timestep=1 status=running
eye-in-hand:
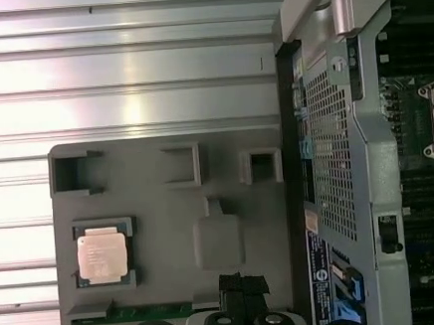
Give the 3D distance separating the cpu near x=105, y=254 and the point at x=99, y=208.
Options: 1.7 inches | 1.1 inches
1.7 inches
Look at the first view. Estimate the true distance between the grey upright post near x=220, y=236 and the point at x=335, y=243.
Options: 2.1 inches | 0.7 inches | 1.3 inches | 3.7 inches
3.7 inches
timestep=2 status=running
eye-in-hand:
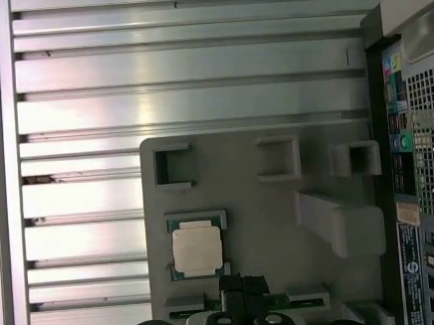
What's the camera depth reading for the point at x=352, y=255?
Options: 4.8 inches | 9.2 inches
9.2 inches
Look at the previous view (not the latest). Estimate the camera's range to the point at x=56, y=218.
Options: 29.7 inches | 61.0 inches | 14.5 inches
14.5 inches
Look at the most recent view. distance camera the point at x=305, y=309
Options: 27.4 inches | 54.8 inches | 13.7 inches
13.7 inches
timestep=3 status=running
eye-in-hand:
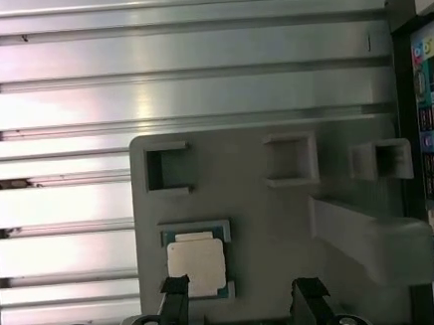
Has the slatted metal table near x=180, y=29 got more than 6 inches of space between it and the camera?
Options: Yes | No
Yes
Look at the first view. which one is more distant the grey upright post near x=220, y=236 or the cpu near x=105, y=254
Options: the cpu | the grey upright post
the cpu
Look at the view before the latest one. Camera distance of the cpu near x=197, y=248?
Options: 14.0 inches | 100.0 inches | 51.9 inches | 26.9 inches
14.0 inches
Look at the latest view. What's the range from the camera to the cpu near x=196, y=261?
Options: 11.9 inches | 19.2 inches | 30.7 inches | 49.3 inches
11.9 inches
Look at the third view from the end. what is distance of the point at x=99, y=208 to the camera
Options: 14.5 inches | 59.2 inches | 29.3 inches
14.5 inches
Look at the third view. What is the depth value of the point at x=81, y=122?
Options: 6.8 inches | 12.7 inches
12.7 inches
